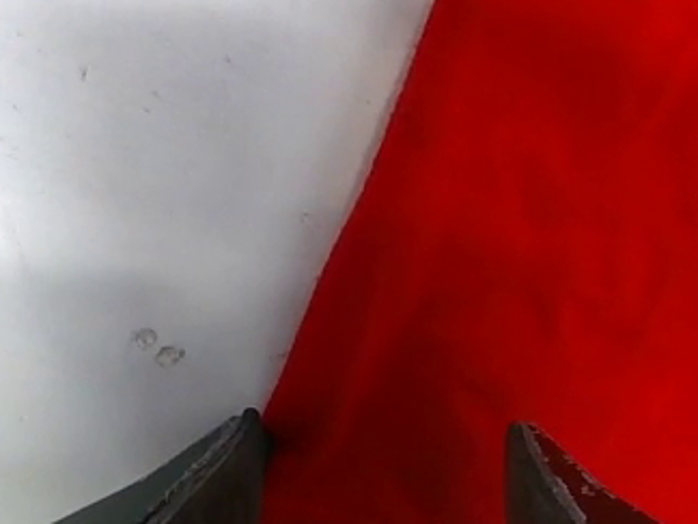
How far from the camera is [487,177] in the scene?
139 mm

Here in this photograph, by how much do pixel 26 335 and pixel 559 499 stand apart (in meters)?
0.083

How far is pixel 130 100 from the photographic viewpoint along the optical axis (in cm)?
12.3

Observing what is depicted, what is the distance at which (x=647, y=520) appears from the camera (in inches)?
3.67

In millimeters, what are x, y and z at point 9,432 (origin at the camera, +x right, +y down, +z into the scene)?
(-54, 27, 137)

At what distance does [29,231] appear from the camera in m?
0.126

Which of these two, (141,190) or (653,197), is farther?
(653,197)

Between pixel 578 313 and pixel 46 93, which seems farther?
pixel 578 313

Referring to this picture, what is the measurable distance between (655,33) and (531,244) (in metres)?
0.040

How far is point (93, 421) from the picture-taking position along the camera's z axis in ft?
0.462

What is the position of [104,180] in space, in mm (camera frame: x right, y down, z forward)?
(-35, -12, 126)

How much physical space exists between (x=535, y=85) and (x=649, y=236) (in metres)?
0.038

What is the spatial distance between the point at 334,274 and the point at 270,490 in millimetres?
43

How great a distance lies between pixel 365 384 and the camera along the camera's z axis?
0.148 metres

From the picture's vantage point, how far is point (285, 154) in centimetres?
13.2

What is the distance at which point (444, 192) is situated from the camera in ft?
0.453

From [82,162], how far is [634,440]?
0.120 meters

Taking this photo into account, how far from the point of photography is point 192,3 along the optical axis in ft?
0.394

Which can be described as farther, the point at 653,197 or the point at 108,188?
the point at 653,197

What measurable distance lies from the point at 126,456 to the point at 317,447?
3.3 cm

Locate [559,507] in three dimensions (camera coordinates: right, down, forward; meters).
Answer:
(0.025, 0.029, 0.097)
